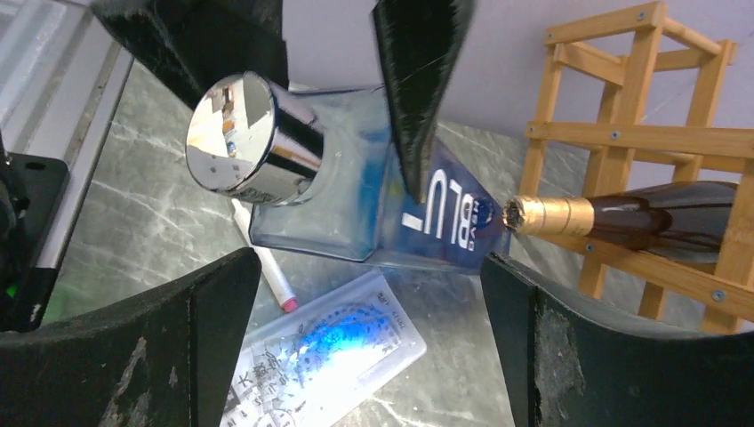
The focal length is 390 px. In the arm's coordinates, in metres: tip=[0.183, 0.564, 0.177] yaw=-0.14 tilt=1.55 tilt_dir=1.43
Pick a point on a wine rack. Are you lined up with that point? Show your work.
Wine rack: at (622, 133)
Spot straight below the gripper: (369, 260)
Gap right in the picture ≈ 0.232 m
Gap up in the picture ≈ 0.187 m
Picture right, in the arm's axes = (cos(yaw), sin(yaw)) = (cos(-0.14), sin(-0.14)) = (0.990, -0.140)
Picture up, in the arm's axes = (-sin(yaw), cos(yaw)) = (0.140, 0.990)
Move = gap right × picture right + gap up × picture up = 0.232 × (0.990, -0.140) + 0.187 × (0.140, 0.990) = (0.256, 0.153) m
New position = tip + move = (0.183, 0.564) + (0.256, 0.153) = (0.439, 0.717) m
Distance to move = √(0.256² + 0.153²) = 0.298 m
Lined up (within 0.02 m)? 0.298 ≥ 0.02, so no
